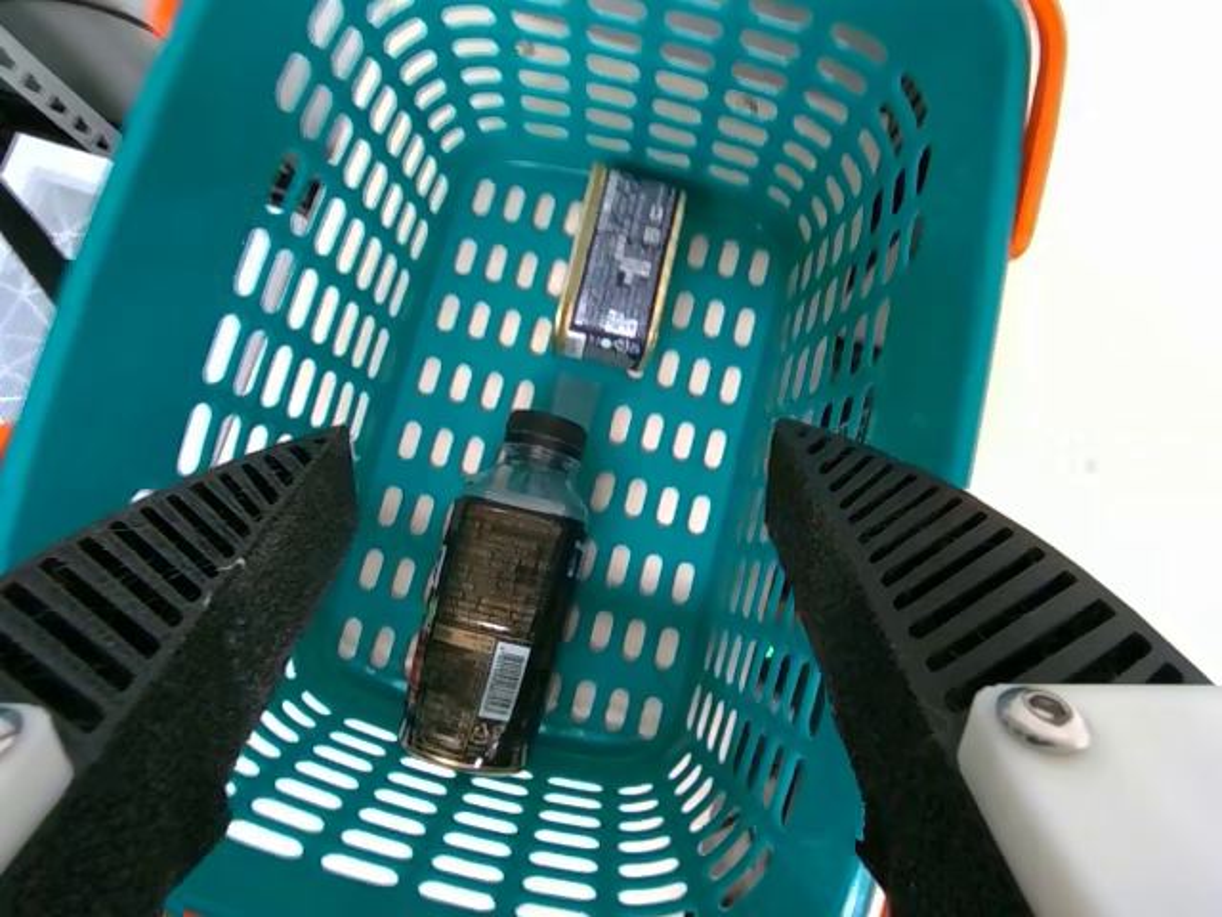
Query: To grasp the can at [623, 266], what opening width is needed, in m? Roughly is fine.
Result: I'd put it at 0.05 metres.
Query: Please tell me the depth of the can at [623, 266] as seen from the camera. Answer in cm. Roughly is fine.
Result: The can at [623, 266] sits about 38 centimetres away.
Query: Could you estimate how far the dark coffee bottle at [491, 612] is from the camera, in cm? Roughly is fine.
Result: The depth is 33 centimetres.
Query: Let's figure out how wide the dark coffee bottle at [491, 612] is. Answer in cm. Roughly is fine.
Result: Approximately 6 centimetres.
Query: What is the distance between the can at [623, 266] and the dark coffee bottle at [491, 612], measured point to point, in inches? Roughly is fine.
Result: That's roughly 7 inches.
